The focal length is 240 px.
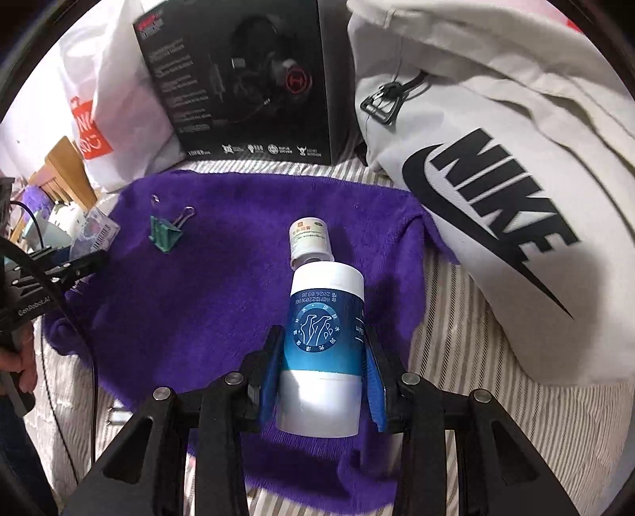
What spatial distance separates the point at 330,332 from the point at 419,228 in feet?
0.33

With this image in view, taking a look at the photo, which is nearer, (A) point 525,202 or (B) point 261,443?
(A) point 525,202

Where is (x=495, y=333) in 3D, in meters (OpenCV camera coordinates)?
(0.130, 0.048, 0.146)

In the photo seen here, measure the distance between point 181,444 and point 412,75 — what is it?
0.794ft

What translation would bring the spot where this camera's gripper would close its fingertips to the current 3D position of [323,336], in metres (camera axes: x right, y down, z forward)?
(-0.001, -0.011, -0.038)

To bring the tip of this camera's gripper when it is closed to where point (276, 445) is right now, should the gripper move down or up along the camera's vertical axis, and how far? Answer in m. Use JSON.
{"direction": "down", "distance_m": 0.072}

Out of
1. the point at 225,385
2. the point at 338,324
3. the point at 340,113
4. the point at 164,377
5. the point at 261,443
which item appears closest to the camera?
the point at 225,385

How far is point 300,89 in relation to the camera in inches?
6.77

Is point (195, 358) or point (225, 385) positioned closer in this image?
point (225, 385)

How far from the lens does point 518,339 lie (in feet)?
0.40

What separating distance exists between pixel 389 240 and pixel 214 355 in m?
0.15

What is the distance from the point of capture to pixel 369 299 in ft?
0.53

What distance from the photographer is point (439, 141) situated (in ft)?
0.40

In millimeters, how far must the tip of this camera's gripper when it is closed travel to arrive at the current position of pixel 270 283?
67

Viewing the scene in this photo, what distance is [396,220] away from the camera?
0.16 metres

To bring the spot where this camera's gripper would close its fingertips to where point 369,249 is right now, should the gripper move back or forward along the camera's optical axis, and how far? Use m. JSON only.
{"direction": "forward", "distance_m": 0.048}

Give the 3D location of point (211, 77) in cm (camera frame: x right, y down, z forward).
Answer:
(-11.1, -19.2, 16.7)

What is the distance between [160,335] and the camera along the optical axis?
163 mm

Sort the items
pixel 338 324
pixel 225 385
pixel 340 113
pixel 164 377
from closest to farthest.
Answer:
pixel 225 385 < pixel 338 324 < pixel 164 377 < pixel 340 113

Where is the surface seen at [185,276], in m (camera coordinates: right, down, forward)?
(-0.119, 0.006, 0.187)

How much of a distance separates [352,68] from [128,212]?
290 millimetres

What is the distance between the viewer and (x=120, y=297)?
0.18 m

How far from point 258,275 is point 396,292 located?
0.332ft

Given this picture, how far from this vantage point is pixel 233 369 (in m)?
0.15

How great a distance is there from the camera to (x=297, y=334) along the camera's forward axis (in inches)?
3.70

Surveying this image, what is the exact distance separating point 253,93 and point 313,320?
21.8cm

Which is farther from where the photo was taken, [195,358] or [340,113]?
[340,113]
